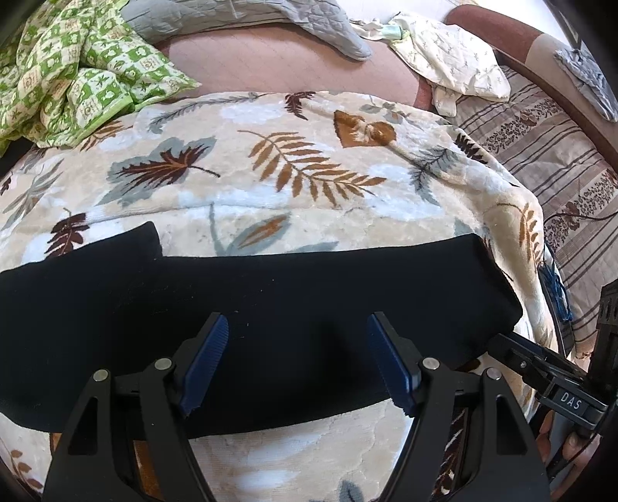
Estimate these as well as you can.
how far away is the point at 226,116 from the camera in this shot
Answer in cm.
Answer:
31.5 cm
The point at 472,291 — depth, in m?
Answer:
0.173 m
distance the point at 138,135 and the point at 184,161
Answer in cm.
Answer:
12.1 cm
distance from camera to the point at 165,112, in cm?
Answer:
30.8 cm
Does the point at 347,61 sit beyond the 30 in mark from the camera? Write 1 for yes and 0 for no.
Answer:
0
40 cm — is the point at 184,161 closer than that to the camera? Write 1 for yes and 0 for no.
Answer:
1
